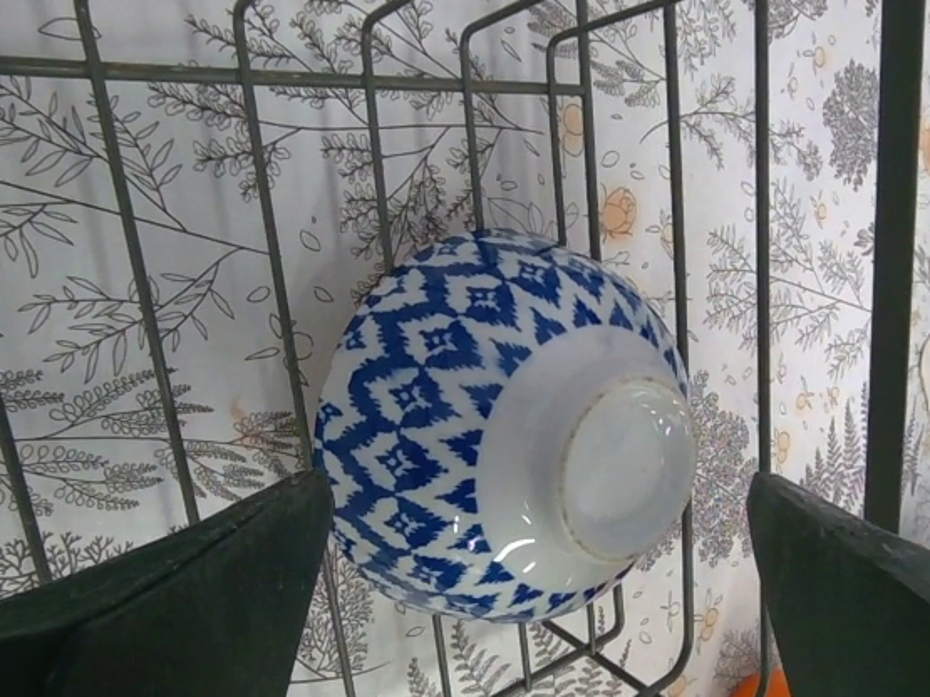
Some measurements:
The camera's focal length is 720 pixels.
Operator: Which of the two, the patterned bowl at <506, 453> or the dish rack at <887, 282>, is closer to the fingers of the gripper?
Robot: The patterned bowl sits closer.
